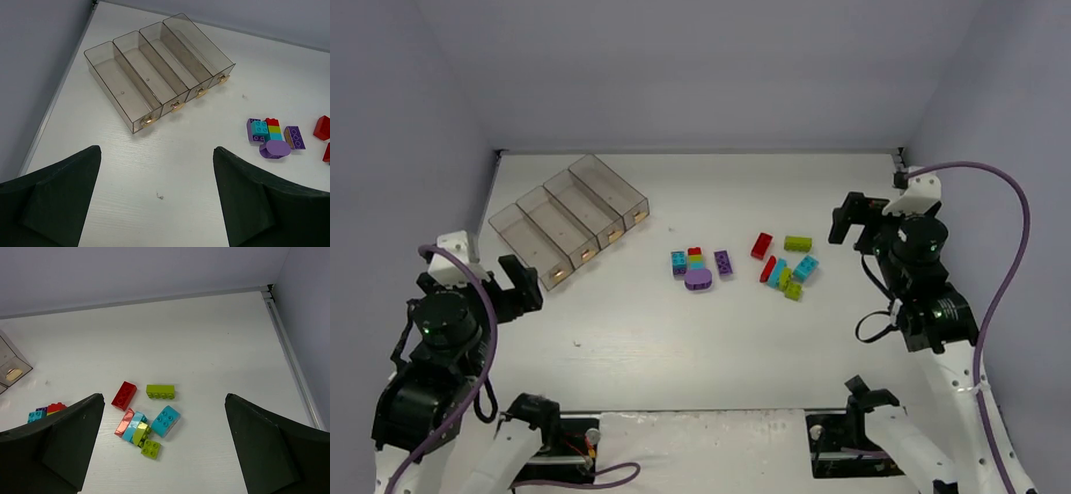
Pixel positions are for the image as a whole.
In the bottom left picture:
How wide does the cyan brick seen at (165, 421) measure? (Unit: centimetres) Probably around 3.9 cm.
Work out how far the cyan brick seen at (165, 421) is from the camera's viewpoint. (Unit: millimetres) It's roughly 413 mm from the lens.
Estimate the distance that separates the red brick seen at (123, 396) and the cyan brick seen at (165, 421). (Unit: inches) Somewhere around 4.9 in.
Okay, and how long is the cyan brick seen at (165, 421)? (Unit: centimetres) It measures roughly 6.0 cm.
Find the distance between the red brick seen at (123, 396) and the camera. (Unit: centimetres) Estimated at 47.8 cm.
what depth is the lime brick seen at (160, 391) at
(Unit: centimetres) About 45.4 cm.
